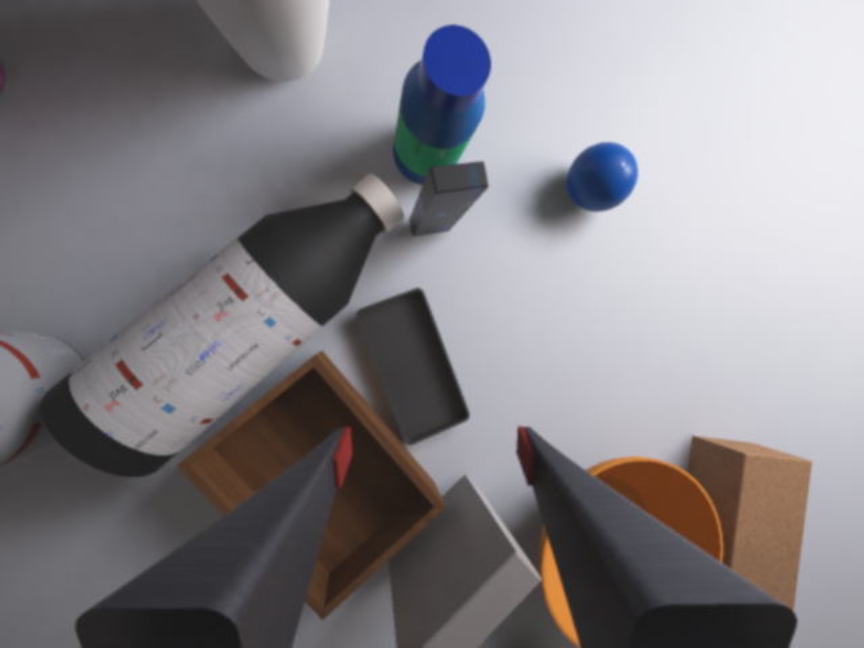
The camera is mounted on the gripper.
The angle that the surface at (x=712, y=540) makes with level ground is 75°.
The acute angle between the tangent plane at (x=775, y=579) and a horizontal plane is 0°.
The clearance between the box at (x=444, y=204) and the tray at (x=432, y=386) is 3.4 cm.
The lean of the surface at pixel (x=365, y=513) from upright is 90°.
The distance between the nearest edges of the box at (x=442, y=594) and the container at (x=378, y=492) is 1.0 cm.
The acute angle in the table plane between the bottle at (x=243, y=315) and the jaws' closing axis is 41°.
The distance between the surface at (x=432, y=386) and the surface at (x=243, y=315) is 12.3 cm.
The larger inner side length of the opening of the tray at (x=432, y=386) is 8.8 cm.
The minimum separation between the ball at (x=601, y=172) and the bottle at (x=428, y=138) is 7.1 cm.
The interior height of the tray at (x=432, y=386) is 0.8 cm.
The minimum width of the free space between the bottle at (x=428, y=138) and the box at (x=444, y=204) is 2.0 cm.
